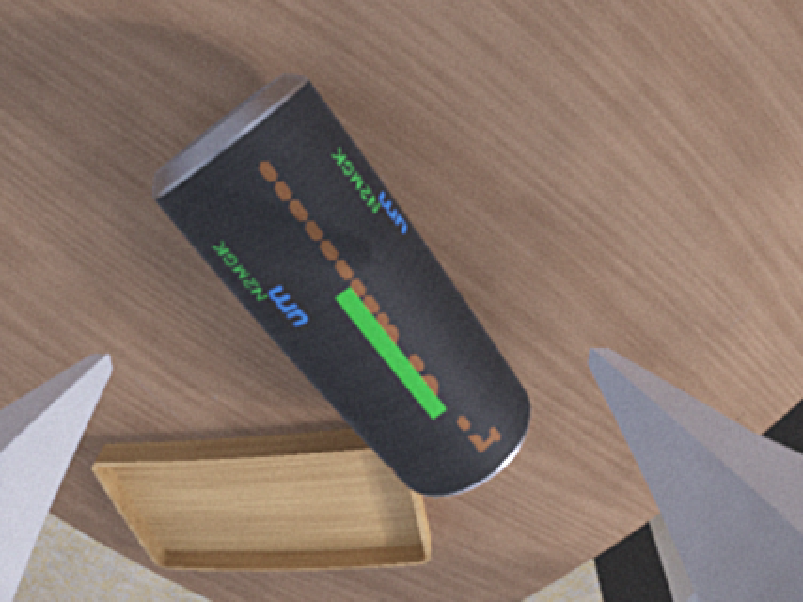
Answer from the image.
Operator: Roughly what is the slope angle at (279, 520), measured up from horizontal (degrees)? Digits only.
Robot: 0
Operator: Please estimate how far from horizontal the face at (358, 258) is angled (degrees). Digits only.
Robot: 37
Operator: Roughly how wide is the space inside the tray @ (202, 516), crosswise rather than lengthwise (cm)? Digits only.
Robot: 8
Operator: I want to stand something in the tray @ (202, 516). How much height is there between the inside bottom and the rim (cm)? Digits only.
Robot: 1
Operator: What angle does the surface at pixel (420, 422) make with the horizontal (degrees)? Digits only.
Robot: 6
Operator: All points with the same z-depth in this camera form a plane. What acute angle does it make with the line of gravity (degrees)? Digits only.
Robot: 59
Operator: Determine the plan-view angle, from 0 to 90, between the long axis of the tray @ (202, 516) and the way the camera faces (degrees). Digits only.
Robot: 79
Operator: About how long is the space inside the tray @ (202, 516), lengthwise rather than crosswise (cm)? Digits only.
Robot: 14
